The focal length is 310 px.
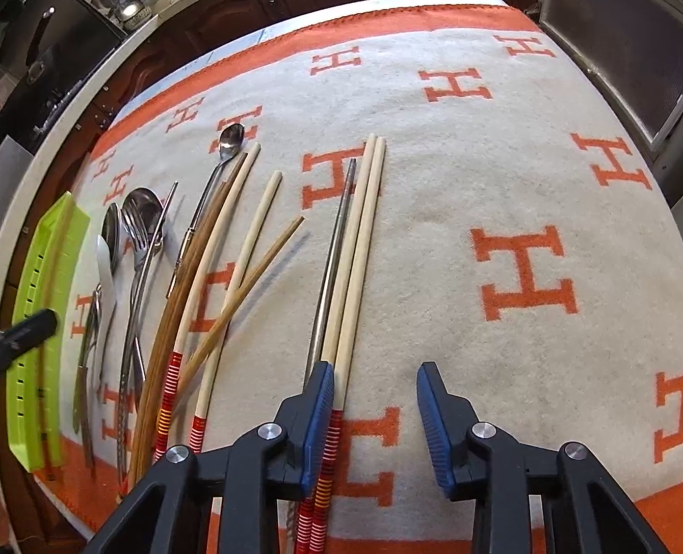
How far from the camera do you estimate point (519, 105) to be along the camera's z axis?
162 mm

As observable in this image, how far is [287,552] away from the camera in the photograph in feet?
0.34

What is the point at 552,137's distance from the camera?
0.480ft

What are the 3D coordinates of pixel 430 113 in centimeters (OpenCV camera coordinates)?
(5.5, -10.7, 17.7)

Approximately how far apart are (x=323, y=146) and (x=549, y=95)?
16.7cm

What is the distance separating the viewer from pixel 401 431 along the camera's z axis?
11.7 centimetres

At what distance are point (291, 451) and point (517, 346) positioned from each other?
0.10 m

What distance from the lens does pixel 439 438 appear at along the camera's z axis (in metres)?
0.08

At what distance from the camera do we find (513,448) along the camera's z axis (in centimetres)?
6.4

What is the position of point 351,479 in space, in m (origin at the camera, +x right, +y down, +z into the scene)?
(0.002, 0.087, 0.114)

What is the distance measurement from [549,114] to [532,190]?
0.07 meters

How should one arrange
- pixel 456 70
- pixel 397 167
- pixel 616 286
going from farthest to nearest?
pixel 456 70, pixel 397 167, pixel 616 286

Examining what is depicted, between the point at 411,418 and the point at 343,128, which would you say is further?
the point at 343,128

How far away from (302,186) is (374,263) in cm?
7.0

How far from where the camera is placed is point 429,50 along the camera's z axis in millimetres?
209

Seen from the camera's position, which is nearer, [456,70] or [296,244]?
[296,244]

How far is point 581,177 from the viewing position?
132mm

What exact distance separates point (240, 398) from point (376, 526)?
3.54 inches

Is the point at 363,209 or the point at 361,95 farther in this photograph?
the point at 361,95

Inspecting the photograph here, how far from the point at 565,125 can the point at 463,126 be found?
7.2cm

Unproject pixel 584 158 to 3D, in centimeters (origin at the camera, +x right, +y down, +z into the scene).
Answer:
(14.2, -7.5, 13.5)

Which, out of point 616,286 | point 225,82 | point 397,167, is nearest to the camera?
point 616,286

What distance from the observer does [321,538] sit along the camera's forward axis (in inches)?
4.06
